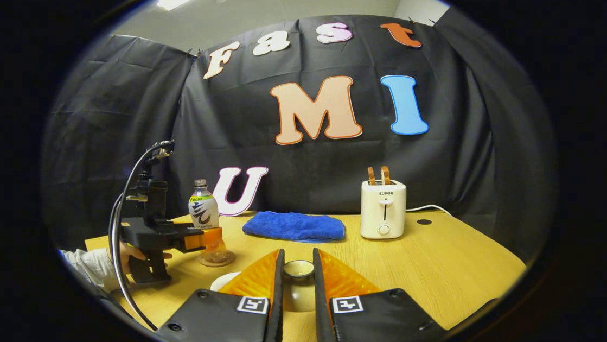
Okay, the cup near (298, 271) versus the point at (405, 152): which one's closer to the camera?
The cup near (298, 271), it seems.
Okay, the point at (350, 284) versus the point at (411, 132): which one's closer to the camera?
The point at (350, 284), it seems.
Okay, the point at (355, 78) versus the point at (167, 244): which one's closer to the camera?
The point at (167, 244), it seems.
